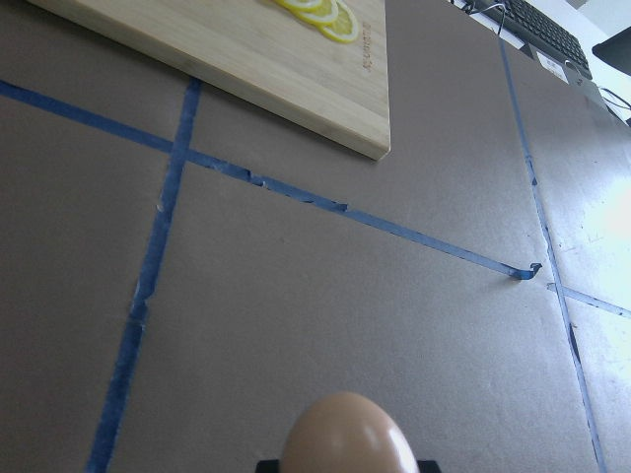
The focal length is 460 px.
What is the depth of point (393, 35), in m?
0.511
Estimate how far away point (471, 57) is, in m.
0.596
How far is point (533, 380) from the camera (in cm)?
39.4
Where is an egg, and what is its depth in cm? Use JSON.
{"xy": [345, 434], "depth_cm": 14.1}
